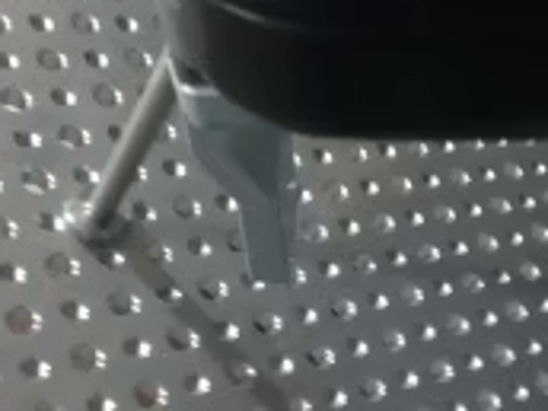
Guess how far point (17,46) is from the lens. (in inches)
approximately 12.5 in
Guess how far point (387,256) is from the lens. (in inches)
approximately 13.2 in
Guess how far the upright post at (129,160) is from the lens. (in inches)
approximately 10.6 in
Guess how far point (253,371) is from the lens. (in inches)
approximately 11.7 in
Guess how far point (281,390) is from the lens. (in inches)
approximately 11.7 in
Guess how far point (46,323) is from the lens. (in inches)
approximately 11.0 in
